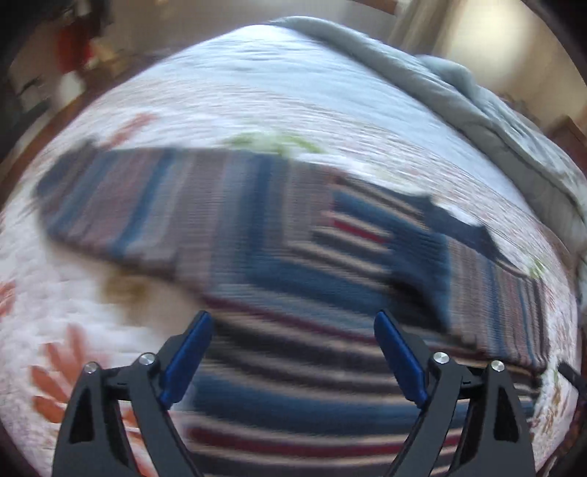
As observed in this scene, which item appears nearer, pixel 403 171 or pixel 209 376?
pixel 209 376

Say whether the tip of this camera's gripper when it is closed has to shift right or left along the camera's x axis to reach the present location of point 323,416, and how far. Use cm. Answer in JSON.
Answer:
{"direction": "right", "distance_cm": 2.2}

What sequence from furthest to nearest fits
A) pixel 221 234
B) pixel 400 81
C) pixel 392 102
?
pixel 400 81, pixel 392 102, pixel 221 234

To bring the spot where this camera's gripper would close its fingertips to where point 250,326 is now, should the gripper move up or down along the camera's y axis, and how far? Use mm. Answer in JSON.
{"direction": "down", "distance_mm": 20}

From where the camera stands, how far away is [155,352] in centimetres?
13.7

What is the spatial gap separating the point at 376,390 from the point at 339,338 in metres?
0.057

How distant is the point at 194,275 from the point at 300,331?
0.307 ft

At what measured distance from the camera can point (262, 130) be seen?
0.953 feet

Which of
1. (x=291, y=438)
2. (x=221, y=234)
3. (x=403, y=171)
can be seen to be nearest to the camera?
(x=291, y=438)

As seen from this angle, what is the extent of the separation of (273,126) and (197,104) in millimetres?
151

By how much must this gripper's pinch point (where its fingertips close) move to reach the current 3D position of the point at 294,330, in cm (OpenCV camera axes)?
(0.1, 2.5, 3.0)

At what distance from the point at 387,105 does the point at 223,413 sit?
68.9 centimetres

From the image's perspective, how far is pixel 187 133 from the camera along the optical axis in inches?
10.11

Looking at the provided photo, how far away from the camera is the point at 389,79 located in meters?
0.595

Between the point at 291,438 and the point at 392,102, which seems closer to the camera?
the point at 291,438

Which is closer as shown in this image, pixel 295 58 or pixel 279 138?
pixel 279 138

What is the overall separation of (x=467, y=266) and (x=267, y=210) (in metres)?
0.253

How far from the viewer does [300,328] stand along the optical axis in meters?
0.162

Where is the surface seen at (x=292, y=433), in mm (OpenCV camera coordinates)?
(-1, 134, 124)

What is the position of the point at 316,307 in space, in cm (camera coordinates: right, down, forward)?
(1.8, 4.5, 17.1)

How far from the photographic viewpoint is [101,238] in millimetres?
161

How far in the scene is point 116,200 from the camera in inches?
7.11

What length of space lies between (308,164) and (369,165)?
113mm

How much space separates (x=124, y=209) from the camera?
0.588ft

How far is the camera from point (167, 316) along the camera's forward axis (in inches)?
5.95

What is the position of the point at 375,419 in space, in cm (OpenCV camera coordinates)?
(6.7, 13.8, 13.5)

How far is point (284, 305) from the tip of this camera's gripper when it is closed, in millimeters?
36
